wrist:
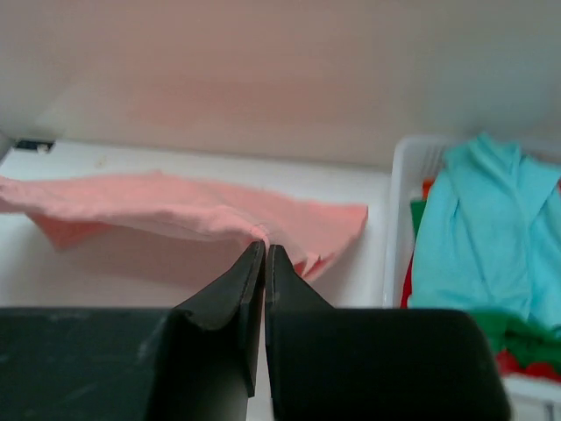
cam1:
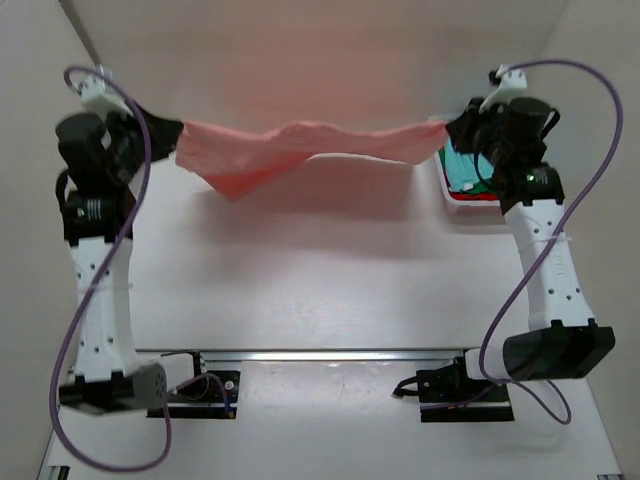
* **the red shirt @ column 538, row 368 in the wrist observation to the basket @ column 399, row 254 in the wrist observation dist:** 21 centimeters
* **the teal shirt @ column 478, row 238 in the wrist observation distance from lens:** 49 centimeters
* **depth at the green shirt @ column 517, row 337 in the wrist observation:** 39 centimeters
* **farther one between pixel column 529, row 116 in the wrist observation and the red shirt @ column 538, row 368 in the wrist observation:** Pixel column 529, row 116 in the wrist observation
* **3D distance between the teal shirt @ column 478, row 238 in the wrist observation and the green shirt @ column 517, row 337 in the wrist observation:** 15 centimeters
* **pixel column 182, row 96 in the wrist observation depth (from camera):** 59 centimeters
